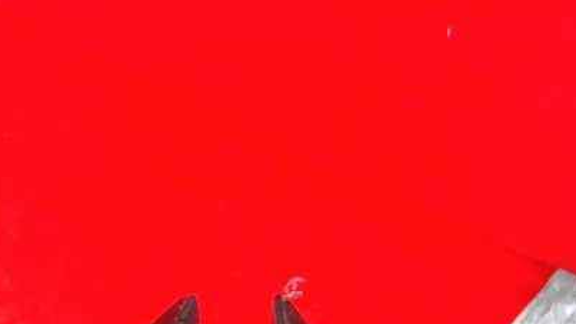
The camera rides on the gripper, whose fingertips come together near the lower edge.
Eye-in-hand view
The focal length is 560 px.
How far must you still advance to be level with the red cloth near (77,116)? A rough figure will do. 12 cm ahead.
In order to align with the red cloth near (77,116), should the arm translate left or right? Confirmed: left.
